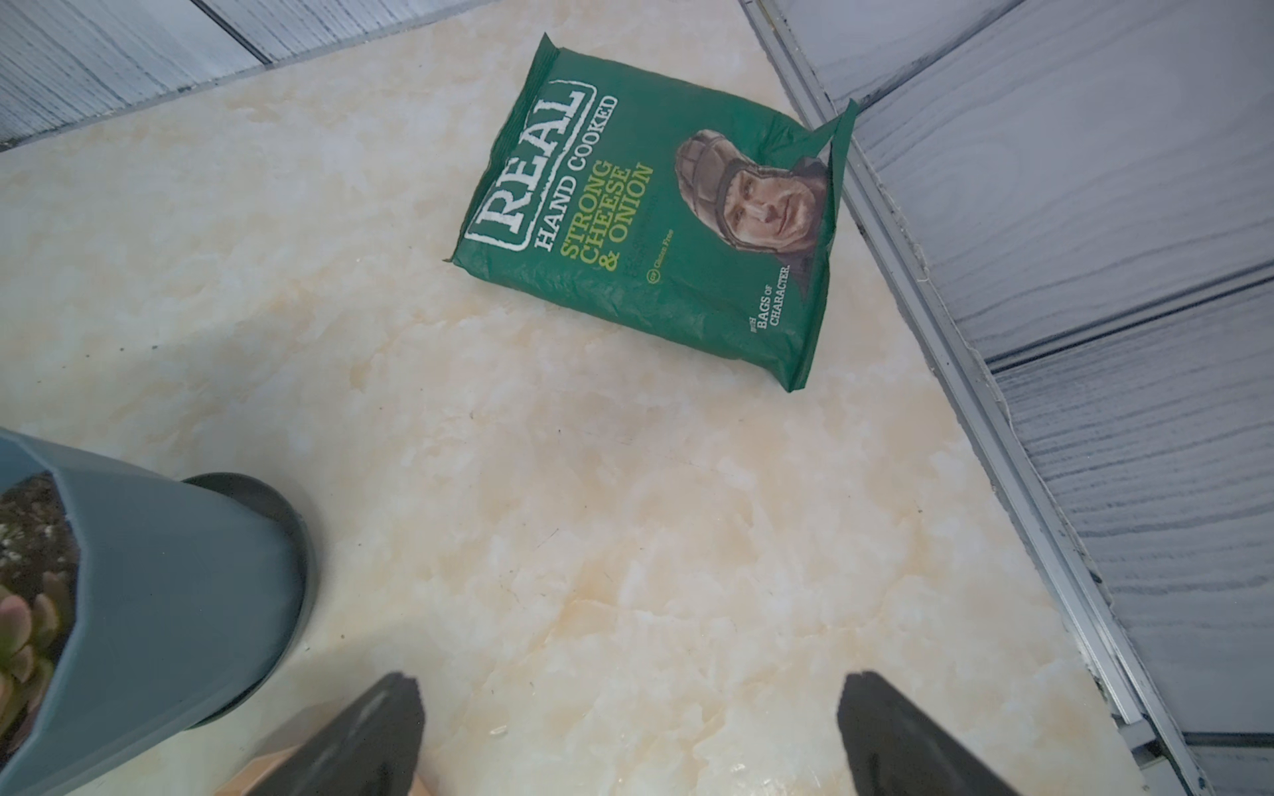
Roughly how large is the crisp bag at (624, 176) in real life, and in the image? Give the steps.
Actual size ≈ 24.3 cm
Edge pixels: (499, 132), (828, 249)
Size in pixels = √((828 − 499)² + (249 − 132)²) = 349 px
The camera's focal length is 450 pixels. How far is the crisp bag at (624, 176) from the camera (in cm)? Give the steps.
Depth = focal length × actual size ÷ size in pixels = 450 × 24.3 ÷ 349 = 31.3 cm
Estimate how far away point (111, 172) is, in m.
0.35
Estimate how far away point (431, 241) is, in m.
0.32
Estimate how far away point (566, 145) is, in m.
0.31
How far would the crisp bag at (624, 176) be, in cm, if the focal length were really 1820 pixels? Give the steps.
Depth = focal length × actual size ÷ size in pixels = 1820 × 24.3 ÷ 349 = 126.7 cm
